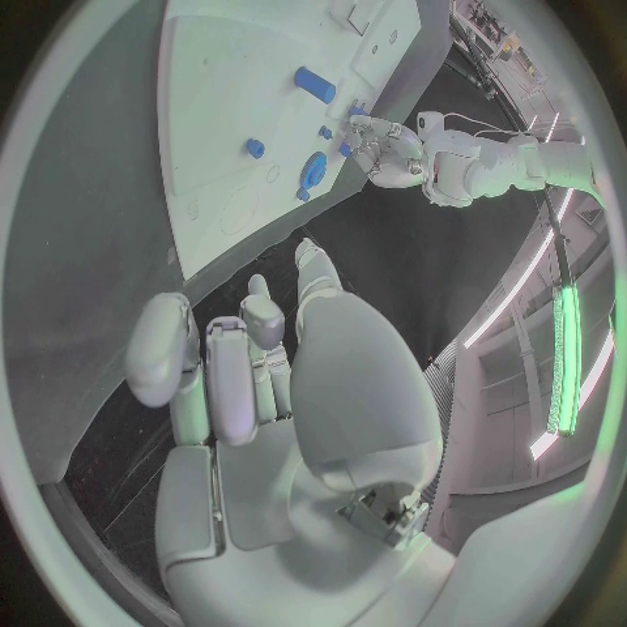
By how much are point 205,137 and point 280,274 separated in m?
0.78

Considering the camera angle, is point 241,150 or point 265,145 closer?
point 241,150

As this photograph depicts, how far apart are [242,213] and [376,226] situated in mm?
898

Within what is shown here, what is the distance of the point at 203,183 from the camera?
11.9cm

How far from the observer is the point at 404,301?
100.5 centimetres

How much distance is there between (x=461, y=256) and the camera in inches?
32.08

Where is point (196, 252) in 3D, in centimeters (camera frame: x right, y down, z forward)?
(-13.7, -6.0, 18.8)

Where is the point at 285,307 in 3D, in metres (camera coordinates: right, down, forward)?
(-0.108, -0.021, 0.855)

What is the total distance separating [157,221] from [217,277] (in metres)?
0.16

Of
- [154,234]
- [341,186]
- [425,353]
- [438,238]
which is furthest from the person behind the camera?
[425,353]

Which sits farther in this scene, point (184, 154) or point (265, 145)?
point (265, 145)

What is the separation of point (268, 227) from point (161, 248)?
199mm

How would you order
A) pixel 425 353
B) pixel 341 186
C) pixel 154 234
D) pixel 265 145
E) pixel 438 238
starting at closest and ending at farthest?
pixel 154 234
pixel 265 145
pixel 341 186
pixel 438 238
pixel 425 353

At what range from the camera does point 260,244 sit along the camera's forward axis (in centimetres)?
33.1

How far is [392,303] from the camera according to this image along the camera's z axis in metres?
1.03

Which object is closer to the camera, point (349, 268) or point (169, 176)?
point (169, 176)

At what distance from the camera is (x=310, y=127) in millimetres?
191

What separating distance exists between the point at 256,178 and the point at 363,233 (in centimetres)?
88.4

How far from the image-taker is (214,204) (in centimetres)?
16.4

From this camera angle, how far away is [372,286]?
3.367 ft

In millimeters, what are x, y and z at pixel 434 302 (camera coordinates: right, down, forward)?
(809, -55, 956)

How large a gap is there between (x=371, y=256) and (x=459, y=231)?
573 millimetres

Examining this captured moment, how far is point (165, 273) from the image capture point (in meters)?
0.17
